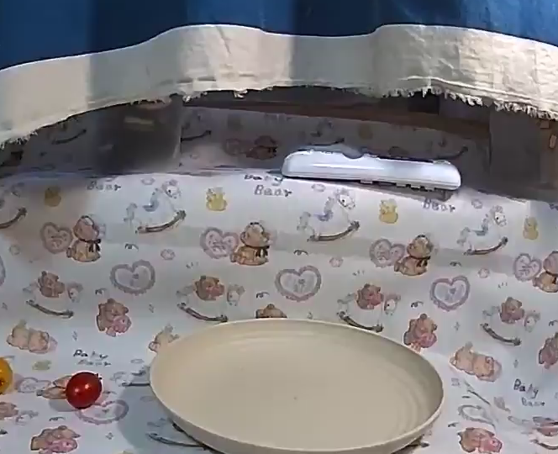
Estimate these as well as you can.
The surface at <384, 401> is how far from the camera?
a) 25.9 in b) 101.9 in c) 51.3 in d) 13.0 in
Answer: d)
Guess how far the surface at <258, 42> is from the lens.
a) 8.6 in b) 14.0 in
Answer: b)
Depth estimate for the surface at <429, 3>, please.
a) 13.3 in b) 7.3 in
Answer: a)
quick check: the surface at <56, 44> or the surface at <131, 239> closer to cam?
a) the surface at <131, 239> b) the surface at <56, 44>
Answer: b)
